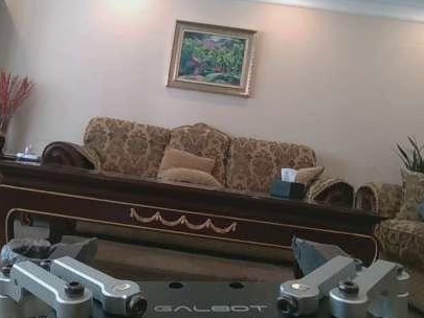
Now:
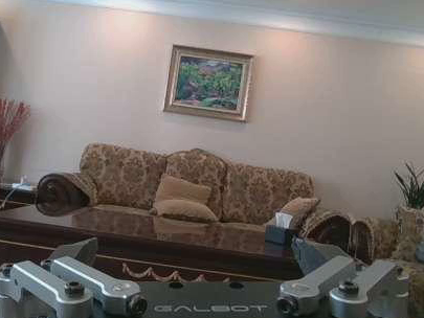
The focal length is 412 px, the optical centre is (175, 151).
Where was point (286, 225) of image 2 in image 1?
[291, 179]
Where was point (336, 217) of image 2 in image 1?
[340, 183]
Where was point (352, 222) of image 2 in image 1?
[356, 188]
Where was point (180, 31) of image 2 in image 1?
[183, 7]
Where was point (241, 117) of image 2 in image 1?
[244, 92]
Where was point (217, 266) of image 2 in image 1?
[224, 210]
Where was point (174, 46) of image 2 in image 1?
[177, 21]
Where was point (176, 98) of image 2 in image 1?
[179, 74]
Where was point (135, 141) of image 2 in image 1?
[139, 116]
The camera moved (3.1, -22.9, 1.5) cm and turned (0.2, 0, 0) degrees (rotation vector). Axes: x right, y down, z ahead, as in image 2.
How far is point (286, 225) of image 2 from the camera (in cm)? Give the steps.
Match in image 1: (291, 179)
Lens distortion: small
Without the rotation = (291, 179) rotated by (-0.2, 0, 0) degrees = (291, 180)
Disparity in y = 180 - 225 = -45 px
Pixels from centre = 180 - 151 = 29 px
Depth = (focal length · move down - pixels from centre · move ahead) / disparity = (412 · (-22.9) - 29 · 1.5) / (-45) = (-9434.8 - 43.5) / (-45) = -9478.3 / (-45) = 210.6 cm
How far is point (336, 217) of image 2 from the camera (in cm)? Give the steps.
Match in image 1: (340, 183)
Lens distortion: small
Without the rotation = (340, 183) rotated by (-0.2, 0, 0) degrees = (340, 184)
Disparity in y = 184 - 217 = -33 px
Pixels from centre = 184 - 151 = 33 px
Depth = (focal length · move down - pixels from centre · move ahead) / disparity = (412 · (-22.9) - 33 · 1.5) / (-33) = (-9434.8 - 49.5) / (-33) = -9484.3 / (-33) = 287.4 cm
